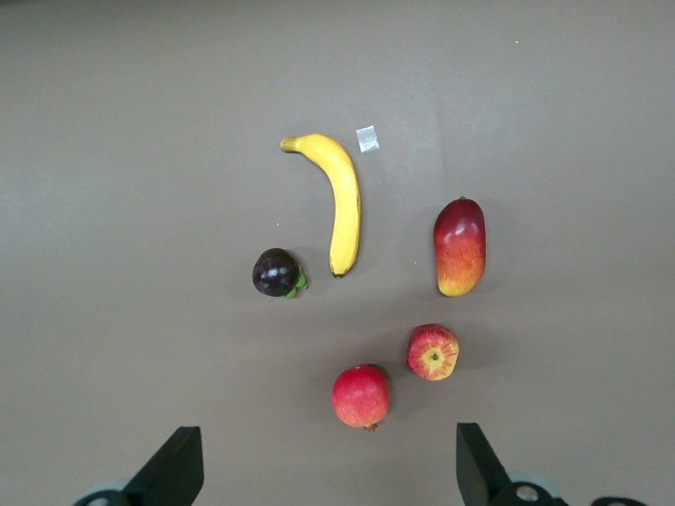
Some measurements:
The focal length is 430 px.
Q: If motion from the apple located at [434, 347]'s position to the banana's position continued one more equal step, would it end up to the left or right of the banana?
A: left
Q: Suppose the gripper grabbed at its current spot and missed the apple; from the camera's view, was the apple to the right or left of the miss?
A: right
